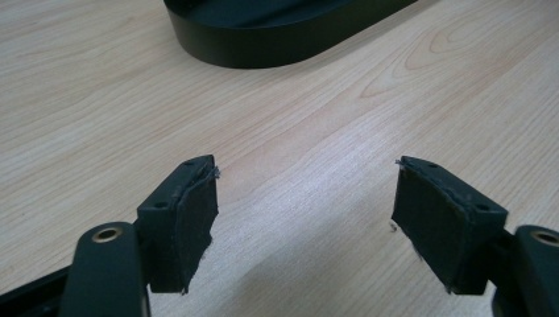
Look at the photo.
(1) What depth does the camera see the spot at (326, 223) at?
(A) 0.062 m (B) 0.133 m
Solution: B
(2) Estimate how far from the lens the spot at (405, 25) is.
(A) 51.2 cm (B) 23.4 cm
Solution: B
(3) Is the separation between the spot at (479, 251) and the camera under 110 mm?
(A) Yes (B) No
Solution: A
